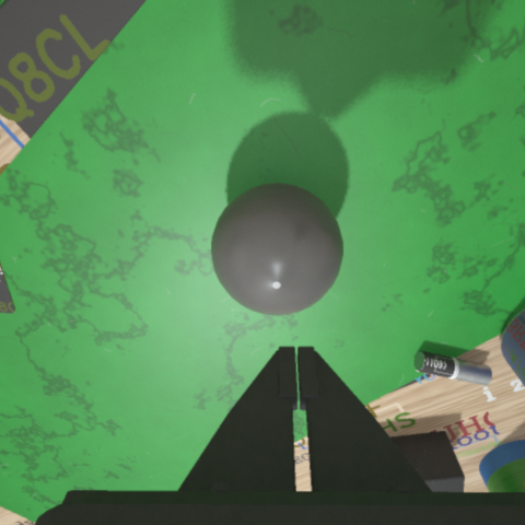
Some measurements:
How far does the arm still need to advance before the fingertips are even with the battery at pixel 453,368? ~0.084 meters.
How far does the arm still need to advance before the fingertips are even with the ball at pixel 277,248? ~0.039 meters.
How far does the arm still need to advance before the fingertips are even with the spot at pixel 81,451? ~0.095 meters.
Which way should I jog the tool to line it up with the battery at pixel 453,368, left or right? Right.
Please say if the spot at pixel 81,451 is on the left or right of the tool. Left.
